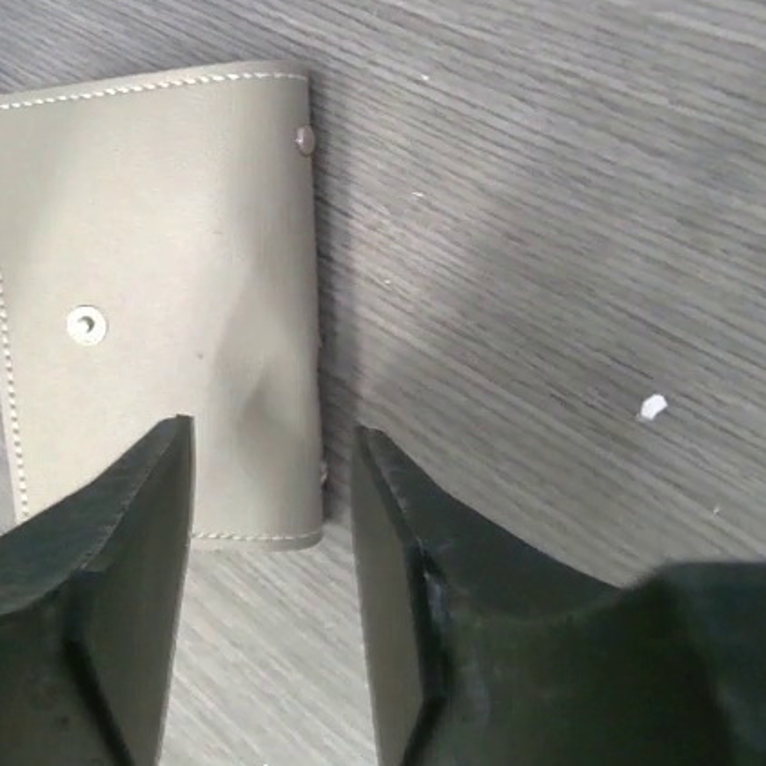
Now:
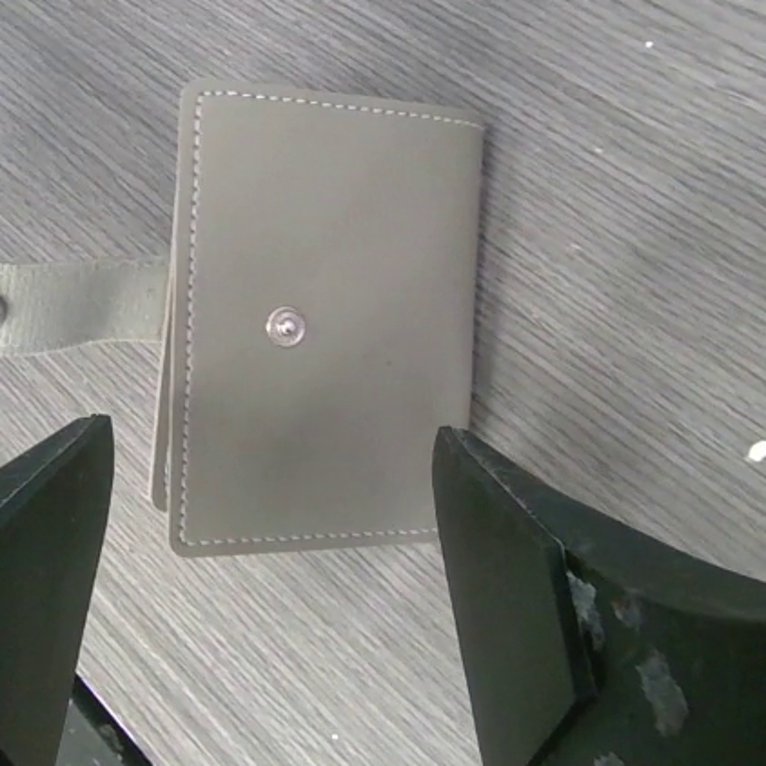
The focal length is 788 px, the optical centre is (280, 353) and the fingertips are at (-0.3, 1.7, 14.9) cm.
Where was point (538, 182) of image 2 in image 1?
[368, 126]
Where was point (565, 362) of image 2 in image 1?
[427, 330]
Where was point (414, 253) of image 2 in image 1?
[226, 232]
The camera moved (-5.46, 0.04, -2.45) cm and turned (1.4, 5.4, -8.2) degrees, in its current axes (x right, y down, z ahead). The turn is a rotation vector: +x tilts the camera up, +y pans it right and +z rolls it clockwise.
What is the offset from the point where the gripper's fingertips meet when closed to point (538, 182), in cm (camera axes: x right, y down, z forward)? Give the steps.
Match in image 1: (368, 126)
Lens distortion: small
Without the rotation = (368, 126) rotated by (-1.4, -5.4, 8.2) degrees = (323, 158)
Parallax in x = 323 - 538 = -215 px
Pixels from centre = 323 - 280 = 43 px
Depth = (focal length * move right - pixels from centre * move ahead) / parallax = (788 * (-5.46) - 43 * (-2.45)) / (-215) = (-4302.48 - (-105.35)) / (-215) = -4197.13 / (-215) = 19.5 cm
Right of the camera = (x - centre x) * depth / focal length = (538 - 280) * 19.5 / 788 = 6.4 cm
Down from the camera = (y - centre y) * depth / focal length = (182 - 353) * 19.5 / 788 = -4.2 cm
Offset = (right, down, depth) - fingertips = (6.4, -4.2, 19.5) - (-0.3, 1.7, 14.9) = (6.7, -5.9, 4.6) cm
Between the fingers? no
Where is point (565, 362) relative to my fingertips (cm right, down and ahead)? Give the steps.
Match in image 1: (427, 330)
Lens distortion: small
Without the rotation = (427, 330) rotated by (-1.4, -5.4, 8.2) degrees = (352, 365)
Parallax in x = 352 - 565 = -213 px
Pixels from centre = 352 - 280 = 72 px
Depth = (focal length * move right - pixels from centre * move ahead) / parallax = (788 * (-5.46) - 72 * (-2.45)) / (-213) = (-4302.48 - (-176.4)) / (-213) = -4126.08 / (-213) = 19.4 cm
Right of the camera = (x - centre x) * depth / focal length = (565 - 280) * 19.4 / 788 = 7.0 cm
Down from the camera = (y - centre y) * depth / focal length = (362 - 353) * 19.4 / 788 = 0.2 cm
Offset = (right, down, depth) - fingertips = (7.0, 0.2, 19.4) - (-0.3, 1.7, 14.9) = (7.3, -1.5, 4.5) cm
Between the fingers? no
